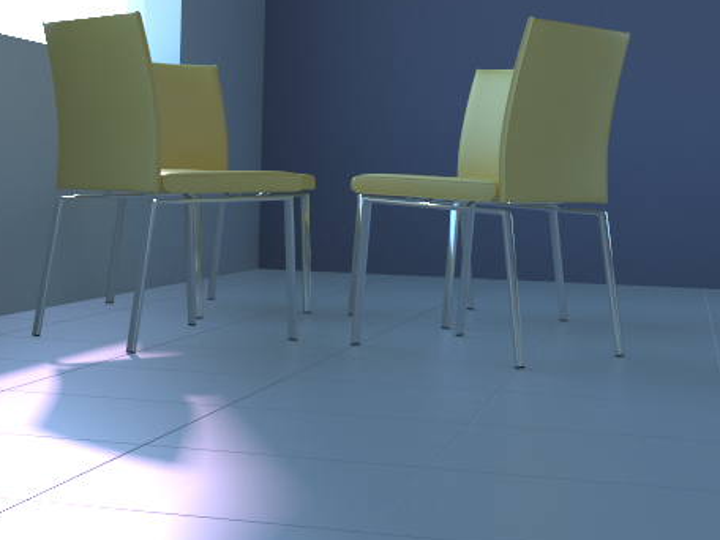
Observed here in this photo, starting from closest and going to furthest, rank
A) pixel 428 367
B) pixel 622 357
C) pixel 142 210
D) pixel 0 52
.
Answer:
pixel 428 367, pixel 622 357, pixel 0 52, pixel 142 210

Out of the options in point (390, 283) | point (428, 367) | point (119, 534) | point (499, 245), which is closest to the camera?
point (119, 534)

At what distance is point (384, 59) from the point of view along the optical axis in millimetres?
5530

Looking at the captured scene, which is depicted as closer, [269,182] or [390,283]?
[269,182]

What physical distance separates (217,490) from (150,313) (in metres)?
2.11

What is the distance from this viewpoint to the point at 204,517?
1510mm

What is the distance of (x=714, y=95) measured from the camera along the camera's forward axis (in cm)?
526

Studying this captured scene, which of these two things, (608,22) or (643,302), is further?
(608,22)

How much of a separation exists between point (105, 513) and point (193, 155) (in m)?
2.59

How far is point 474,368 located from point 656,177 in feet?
8.96

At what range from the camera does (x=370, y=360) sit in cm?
287

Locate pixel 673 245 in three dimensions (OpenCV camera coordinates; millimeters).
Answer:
(1175, -94, 5324)

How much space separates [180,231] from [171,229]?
0.09 meters

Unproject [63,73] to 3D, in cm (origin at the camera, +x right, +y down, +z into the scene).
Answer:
(-65, -43, 302)

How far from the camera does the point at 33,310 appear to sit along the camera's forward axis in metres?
3.70

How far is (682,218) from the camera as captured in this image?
5.31m

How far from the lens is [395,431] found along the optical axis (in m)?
2.06

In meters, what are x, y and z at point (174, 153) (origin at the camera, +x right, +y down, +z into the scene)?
(-0.53, -0.33, 3.98)

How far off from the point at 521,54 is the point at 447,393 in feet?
2.46

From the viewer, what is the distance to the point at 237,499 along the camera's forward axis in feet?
5.23

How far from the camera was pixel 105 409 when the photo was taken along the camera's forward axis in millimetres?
2169

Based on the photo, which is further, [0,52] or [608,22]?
[608,22]

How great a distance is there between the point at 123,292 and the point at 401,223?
1551 mm
